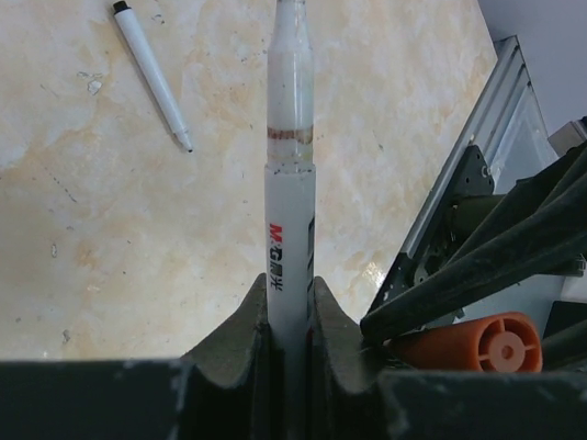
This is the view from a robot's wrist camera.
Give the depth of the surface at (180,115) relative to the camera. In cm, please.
24.6 cm
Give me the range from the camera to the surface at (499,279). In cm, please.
7.5 cm
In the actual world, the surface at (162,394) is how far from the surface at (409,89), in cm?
42.9 cm
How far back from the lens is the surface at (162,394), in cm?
3.4 cm
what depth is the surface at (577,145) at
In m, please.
0.128 m
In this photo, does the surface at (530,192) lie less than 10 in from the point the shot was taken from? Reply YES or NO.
YES
